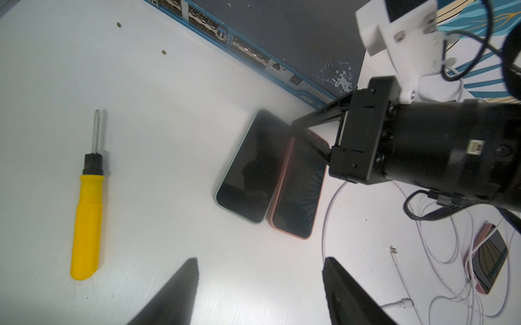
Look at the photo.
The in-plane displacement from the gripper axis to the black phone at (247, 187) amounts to 0.7 inches to the left and 2.0 inches down.
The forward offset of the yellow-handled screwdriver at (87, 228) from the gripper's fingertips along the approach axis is 2.7 inches.
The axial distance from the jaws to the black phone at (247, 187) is 5.5 inches.
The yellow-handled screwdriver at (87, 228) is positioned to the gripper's left.
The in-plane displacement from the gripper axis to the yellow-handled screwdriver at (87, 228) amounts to 6.6 inches to the left and 1.8 inches down.
